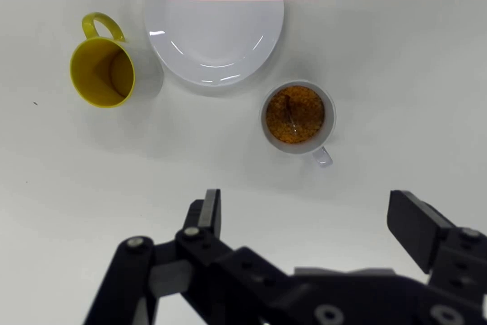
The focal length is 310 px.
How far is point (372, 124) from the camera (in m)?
0.442
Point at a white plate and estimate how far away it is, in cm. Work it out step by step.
Position in the image: (213, 37)
Edges: (151, 43), (276, 43)
Span in pixels = 276 - 151 = 125 px
Real span ~ 17.8 cm
Distance = focal length * real span / span in pixels = 310 * 17.8 / 125 = 44.1 cm
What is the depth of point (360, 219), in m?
0.479
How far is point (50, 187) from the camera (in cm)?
51.7
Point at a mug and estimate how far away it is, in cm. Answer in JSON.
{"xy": [115, 68], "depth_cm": 44.9}
